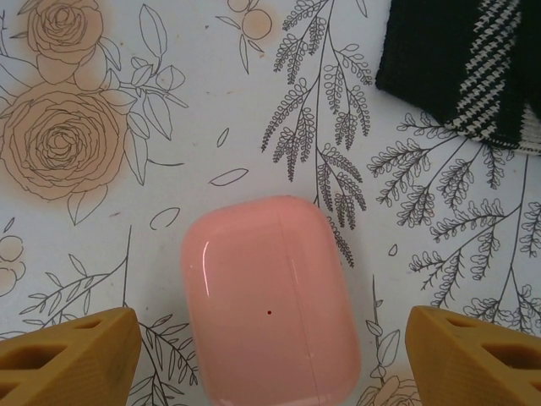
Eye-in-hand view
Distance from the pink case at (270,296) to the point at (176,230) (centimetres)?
4.0
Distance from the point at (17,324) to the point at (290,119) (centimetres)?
10.9
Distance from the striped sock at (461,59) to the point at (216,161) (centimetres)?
9.0
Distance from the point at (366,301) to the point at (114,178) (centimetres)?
9.1
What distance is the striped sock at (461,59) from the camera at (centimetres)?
11.2
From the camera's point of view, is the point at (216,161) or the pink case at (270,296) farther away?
point at (216,161)
